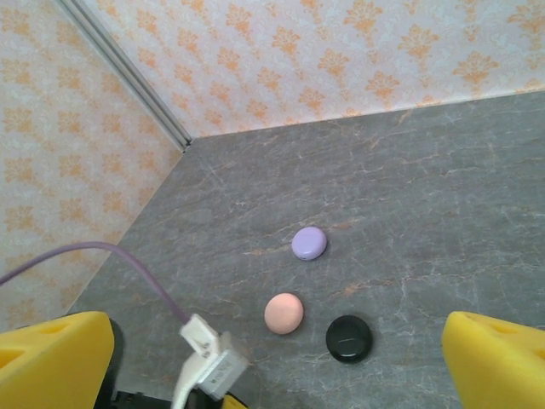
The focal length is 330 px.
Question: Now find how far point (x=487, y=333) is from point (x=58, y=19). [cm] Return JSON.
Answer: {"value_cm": 90.8}

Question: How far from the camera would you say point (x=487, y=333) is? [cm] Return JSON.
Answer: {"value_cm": 7.6}

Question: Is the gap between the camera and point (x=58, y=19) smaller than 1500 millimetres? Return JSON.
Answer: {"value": true}

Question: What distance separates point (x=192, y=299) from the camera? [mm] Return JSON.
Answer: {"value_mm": 510}

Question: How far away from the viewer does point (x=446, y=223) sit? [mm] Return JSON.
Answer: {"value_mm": 397}

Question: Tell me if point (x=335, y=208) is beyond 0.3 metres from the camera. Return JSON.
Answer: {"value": true}

